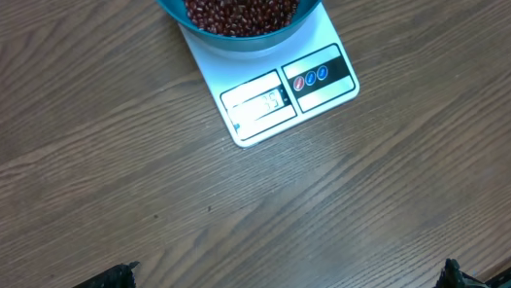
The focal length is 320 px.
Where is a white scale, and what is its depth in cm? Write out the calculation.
Position in the image: (276, 85)
Edge pixels: (210, 89), (334, 31)
Size in pixels = sqrt((334 - 210)^2 + (89 - 31)^2) = 137 px
Physical size: about 15.0 cm
Depth = focal length * physical size / size in pixels = 320 * 15.0 / 137 = 35.0 cm
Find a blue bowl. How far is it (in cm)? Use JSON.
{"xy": [256, 43], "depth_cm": 28.4}
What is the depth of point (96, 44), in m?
0.350
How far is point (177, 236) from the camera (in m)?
0.341
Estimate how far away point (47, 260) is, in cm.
33.1
